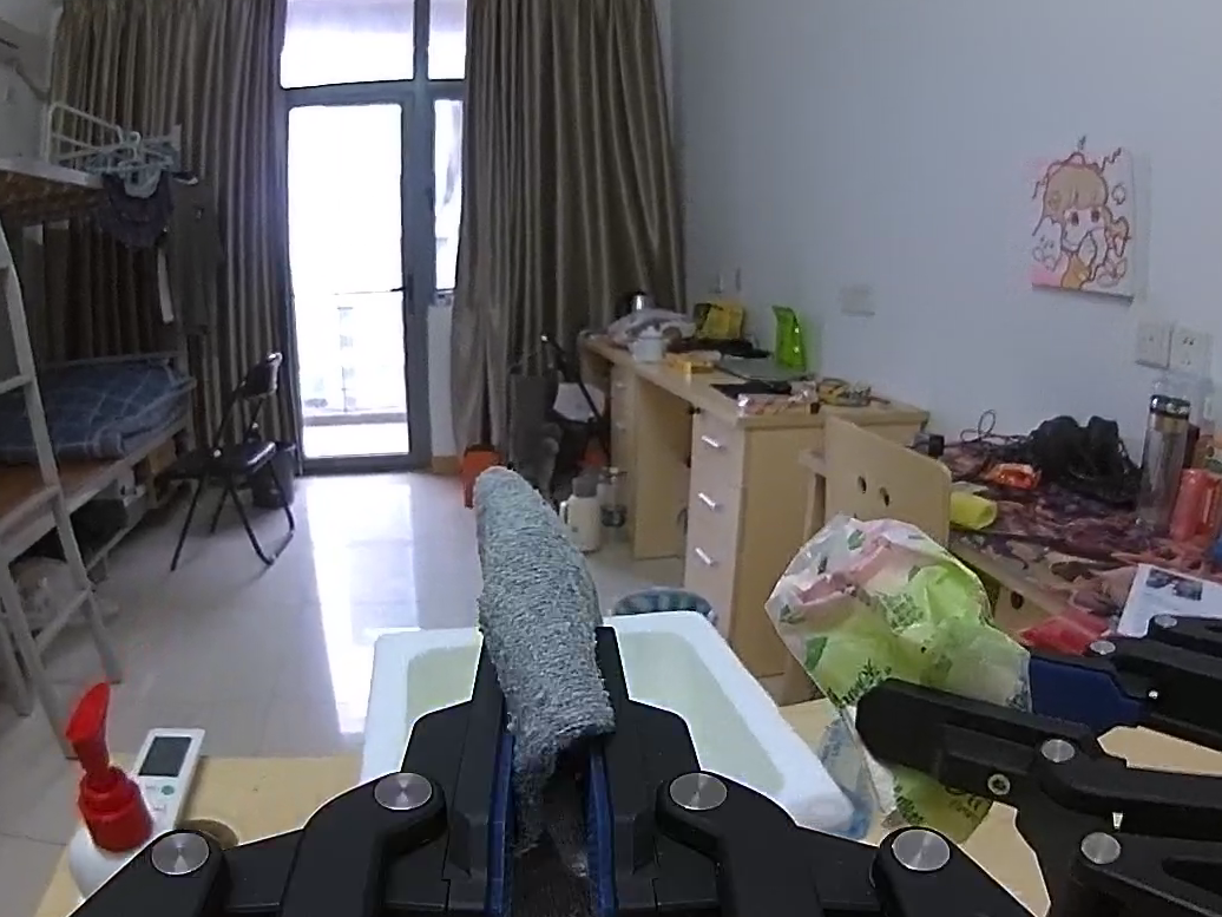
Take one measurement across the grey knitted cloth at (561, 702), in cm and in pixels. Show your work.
Actual span ≈ 1.4 cm
Opposite edges: (506, 707), (608, 698)
Span in pixels = √((608 − 506)² + (707 − 698)²) = 102 px
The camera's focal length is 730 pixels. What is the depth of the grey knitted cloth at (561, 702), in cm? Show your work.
Depth = focal length × actual span ÷ span in pixels = 730 × 1.4 ÷ 102 = 10.0 cm
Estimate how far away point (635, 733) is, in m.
0.092
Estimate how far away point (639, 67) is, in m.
3.305
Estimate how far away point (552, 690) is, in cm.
9.3
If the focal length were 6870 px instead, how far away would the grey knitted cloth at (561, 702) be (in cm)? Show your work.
Depth = focal length × actual span ÷ span in pixels = 6870 × 1.4 ÷ 102 = 94.3 cm
